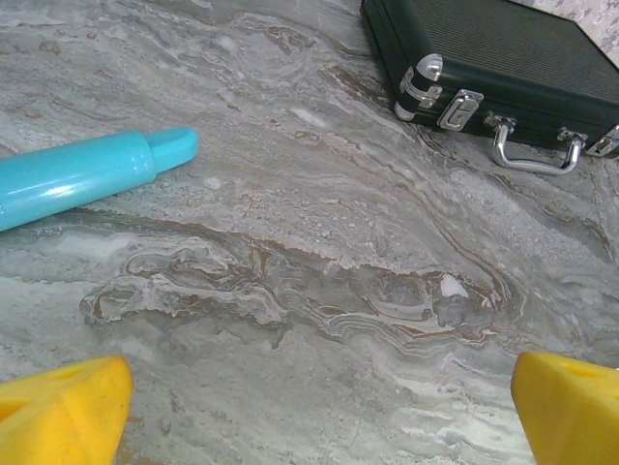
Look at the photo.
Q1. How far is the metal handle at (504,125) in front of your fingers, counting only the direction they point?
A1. 0.296 m

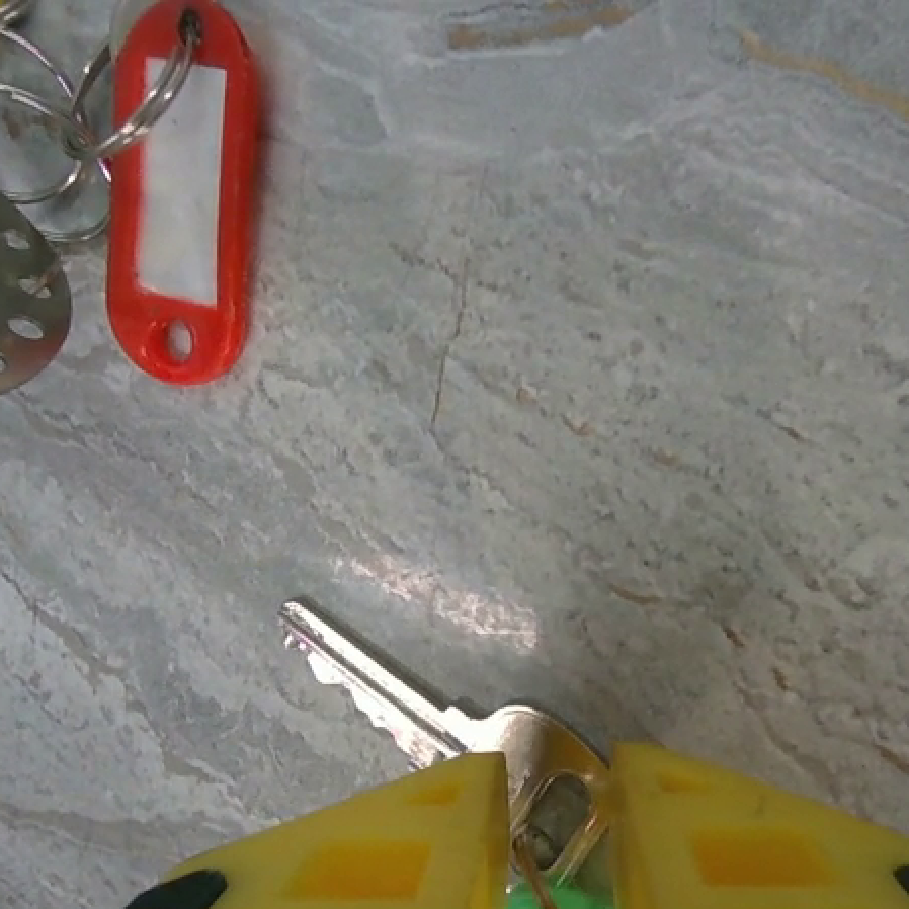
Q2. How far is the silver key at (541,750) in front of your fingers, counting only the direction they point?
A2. 0.007 m

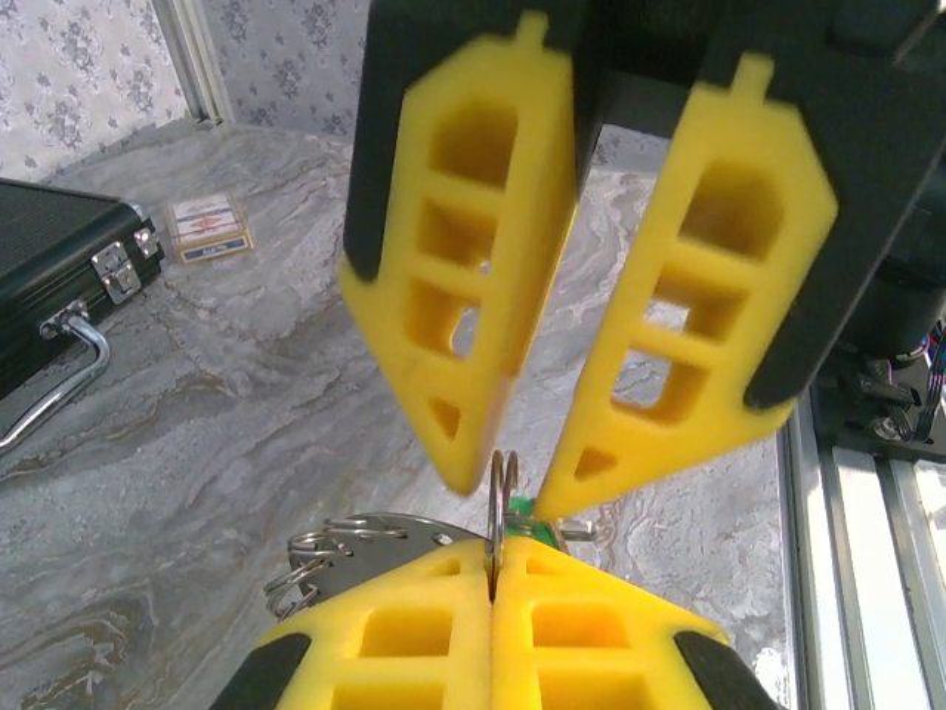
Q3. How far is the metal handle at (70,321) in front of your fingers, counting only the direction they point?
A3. 0.279 m

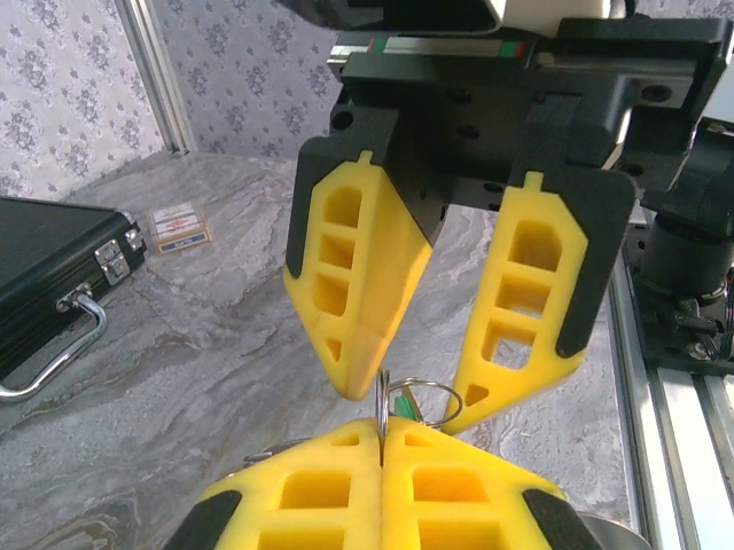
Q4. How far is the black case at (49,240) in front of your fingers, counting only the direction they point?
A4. 0.317 m

